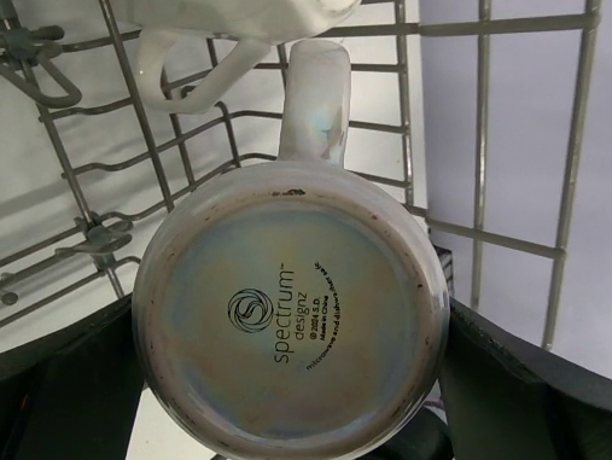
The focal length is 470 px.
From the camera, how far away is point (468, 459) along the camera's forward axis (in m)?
0.116

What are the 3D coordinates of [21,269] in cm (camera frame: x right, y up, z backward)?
(-16.3, -2.3, -27.0)

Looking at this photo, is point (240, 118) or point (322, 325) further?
point (240, 118)

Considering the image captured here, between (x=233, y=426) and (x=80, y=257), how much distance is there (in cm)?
21.5

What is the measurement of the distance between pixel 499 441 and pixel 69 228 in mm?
267

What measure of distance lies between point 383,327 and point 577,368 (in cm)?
4.4

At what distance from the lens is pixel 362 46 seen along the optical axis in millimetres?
440

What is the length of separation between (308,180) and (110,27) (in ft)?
0.522

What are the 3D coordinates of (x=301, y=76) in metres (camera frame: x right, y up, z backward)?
(-0.001, 0.046, -0.145)

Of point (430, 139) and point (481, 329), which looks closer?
point (481, 329)

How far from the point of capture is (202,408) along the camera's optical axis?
11.8 cm

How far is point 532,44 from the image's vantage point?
0.472m

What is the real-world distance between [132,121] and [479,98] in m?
0.207

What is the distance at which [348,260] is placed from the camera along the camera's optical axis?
4.49 inches

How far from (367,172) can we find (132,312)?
15.71 inches

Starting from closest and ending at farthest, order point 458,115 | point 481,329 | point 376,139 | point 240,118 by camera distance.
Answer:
point 481,329 → point 240,118 → point 376,139 → point 458,115

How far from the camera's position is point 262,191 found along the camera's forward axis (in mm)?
112

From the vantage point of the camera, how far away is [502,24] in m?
0.173

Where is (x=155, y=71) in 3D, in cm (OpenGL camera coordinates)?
(-7.5, 7.9, -23.8)

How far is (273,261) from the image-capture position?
0.375ft

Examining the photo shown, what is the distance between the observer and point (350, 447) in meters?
0.120

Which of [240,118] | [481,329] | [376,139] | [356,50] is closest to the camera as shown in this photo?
[481,329]
